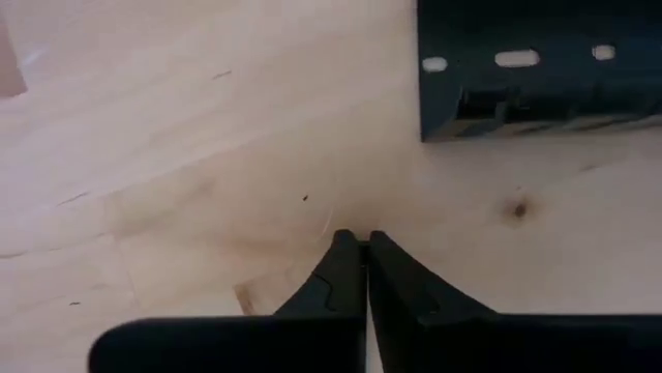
Farther one, the spot at pixel 452,300 or the spot at pixel 434,51?
The spot at pixel 434,51.
Please give distance of the spot at pixel 434,51 from the spot at pixel 570,288.
8.4 centimetres.
Compute the depth of the spot at pixel 481,75 in camera coordinates.
10.1 centimetres.
